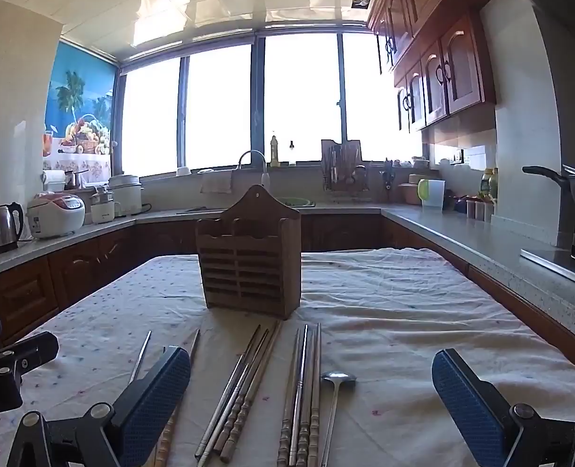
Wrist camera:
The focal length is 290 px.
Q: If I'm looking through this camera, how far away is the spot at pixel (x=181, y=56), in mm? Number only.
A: 2083
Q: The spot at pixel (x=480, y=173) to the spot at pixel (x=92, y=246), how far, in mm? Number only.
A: 2020
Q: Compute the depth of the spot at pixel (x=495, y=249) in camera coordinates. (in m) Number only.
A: 0.519
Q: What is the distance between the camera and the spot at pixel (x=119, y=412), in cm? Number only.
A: 5.9
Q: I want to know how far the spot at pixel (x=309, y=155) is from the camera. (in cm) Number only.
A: 214.7
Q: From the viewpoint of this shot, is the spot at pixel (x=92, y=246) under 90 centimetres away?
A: No
